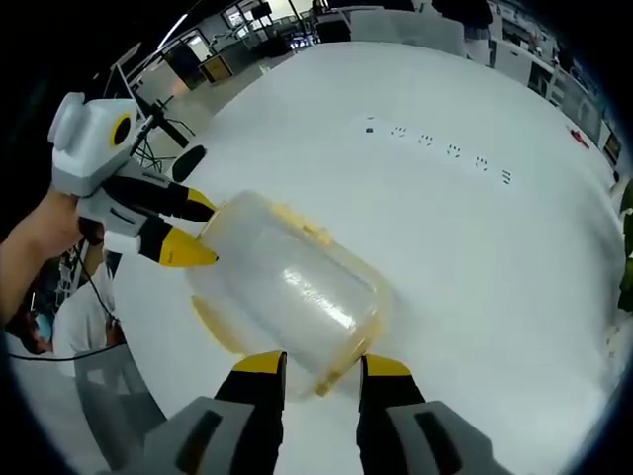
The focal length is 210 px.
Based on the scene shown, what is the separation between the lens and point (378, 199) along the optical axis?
0.22 metres

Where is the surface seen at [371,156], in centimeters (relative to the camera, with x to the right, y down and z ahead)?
(7.0, -12.7, 24.6)

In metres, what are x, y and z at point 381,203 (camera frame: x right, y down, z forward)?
(0.071, -0.056, 0.220)

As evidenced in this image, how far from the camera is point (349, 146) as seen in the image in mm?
262

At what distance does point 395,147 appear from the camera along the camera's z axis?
24.1 centimetres

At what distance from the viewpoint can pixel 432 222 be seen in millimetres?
196

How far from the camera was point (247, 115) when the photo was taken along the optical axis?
39.0cm

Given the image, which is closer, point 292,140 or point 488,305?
point 488,305

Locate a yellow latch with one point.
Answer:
[312, 236]

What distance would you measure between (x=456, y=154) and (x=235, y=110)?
1.711 feet

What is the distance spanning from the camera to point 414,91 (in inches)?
10.90

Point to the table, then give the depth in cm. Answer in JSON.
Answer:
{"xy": [476, 257], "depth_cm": 17.0}

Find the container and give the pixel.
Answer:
(291,282)

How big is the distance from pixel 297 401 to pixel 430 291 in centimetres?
17.3

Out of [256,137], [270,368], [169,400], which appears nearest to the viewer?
[270,368]

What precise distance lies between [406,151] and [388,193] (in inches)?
3.03

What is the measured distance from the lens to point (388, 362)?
9.2cm

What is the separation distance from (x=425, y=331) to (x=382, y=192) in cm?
15.6

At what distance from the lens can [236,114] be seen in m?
0.41

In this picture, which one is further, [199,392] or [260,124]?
[260,124]
